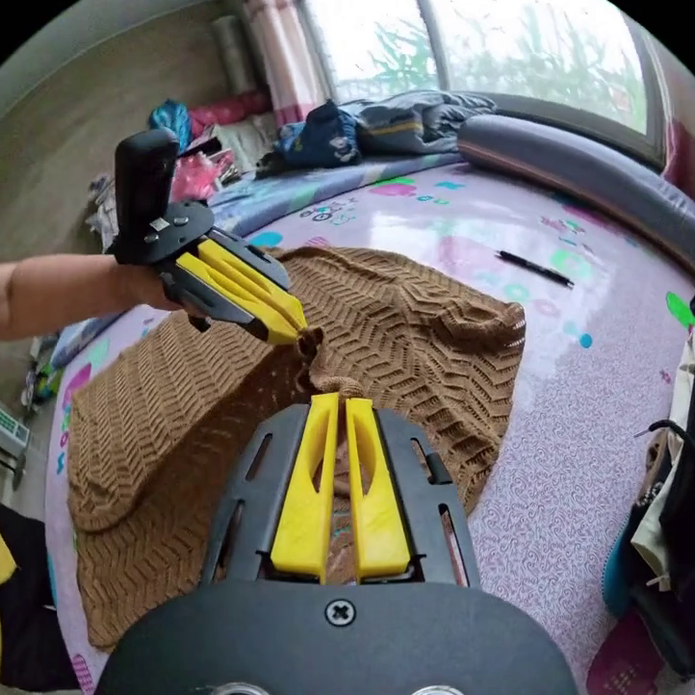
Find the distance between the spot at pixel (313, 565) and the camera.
roughly 4.9 cm

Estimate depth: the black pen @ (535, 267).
roughly 38.1 cm

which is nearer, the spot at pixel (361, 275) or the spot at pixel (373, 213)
the spot at pixel (361, 275)

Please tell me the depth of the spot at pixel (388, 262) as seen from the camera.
roughly 42.4 cm

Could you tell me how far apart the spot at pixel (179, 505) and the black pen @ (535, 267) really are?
roughly 59.1 cm

